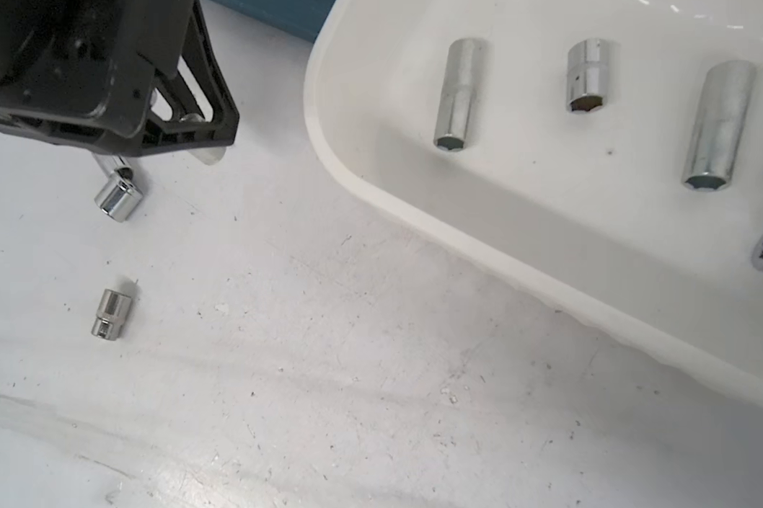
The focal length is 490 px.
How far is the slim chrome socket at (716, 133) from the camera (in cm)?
19.7
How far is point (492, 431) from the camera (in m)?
0.222
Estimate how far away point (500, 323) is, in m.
0.228
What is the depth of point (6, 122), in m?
0.142
